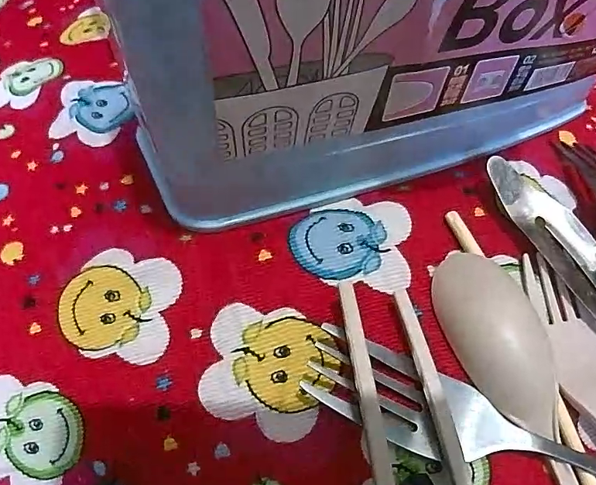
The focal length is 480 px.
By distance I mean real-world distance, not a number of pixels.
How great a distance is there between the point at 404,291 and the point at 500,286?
2.9 centimetres

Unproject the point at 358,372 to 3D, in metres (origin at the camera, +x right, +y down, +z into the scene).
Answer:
(0.016, 0.034, 0.122)

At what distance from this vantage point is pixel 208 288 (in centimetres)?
13.7

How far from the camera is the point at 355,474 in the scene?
0.111 metres

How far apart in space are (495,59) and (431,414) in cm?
10.2

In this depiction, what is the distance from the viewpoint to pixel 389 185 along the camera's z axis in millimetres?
157

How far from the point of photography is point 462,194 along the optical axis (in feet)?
0.516

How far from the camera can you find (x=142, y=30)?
0.086 meters

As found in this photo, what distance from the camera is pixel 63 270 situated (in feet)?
0.455

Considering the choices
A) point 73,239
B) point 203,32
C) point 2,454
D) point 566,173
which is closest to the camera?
point 203,32

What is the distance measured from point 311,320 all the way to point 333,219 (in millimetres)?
34

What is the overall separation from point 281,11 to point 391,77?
1.48 inches

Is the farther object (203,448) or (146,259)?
(146,259)

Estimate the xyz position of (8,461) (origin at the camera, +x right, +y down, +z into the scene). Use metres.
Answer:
(-0.083, 0.058, 0.107)

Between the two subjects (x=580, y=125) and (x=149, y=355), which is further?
(x=580, y=125)

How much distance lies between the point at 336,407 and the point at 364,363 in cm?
1.4

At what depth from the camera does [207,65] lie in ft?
0.309

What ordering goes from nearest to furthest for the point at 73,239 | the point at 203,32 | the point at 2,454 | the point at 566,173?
the point at 203,32
the point at 2,454
the point at 73,239
the point at 566,173

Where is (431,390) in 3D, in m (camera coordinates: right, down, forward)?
(0.036, 0.038, 0.118)

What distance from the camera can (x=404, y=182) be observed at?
15.8 cm

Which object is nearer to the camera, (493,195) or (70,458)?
(70,458)

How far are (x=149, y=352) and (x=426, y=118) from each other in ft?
0.347

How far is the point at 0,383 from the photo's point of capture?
0.119 meters
